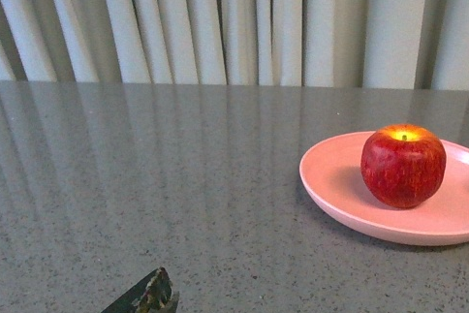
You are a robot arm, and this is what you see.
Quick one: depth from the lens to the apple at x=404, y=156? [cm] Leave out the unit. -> 30.7
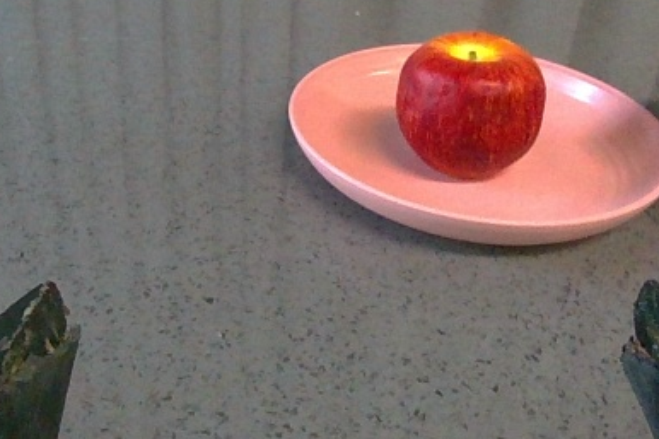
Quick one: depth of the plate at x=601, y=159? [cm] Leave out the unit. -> 36.0
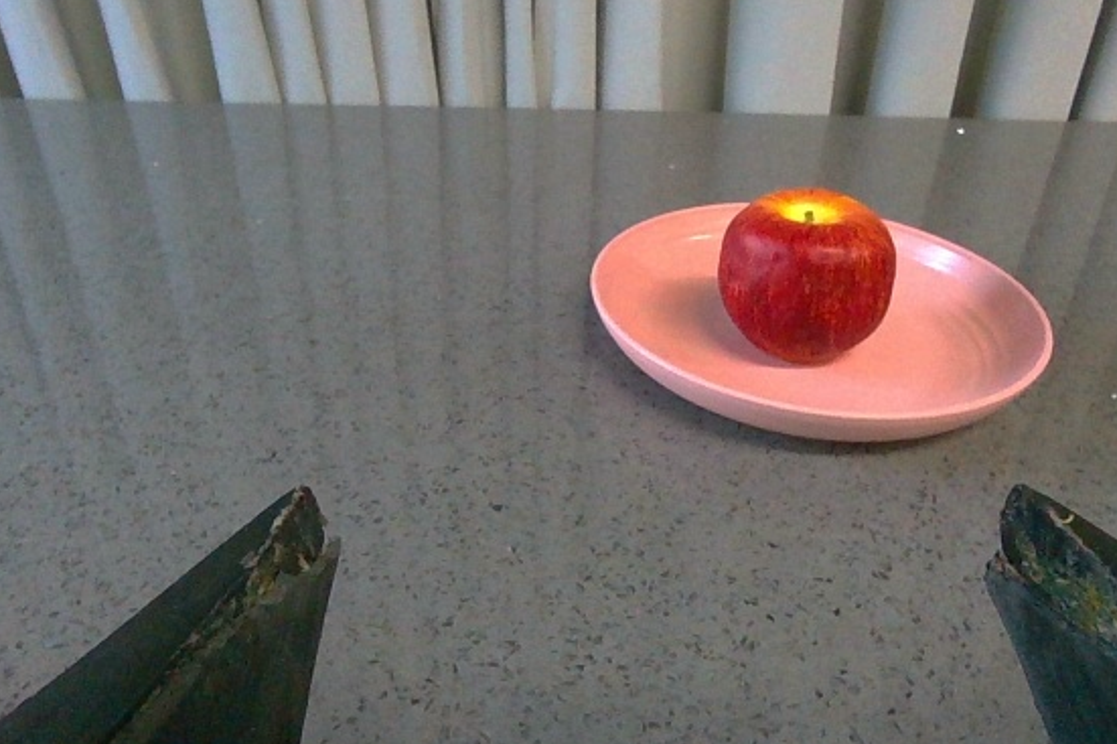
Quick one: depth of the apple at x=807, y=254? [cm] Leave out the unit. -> 30.8
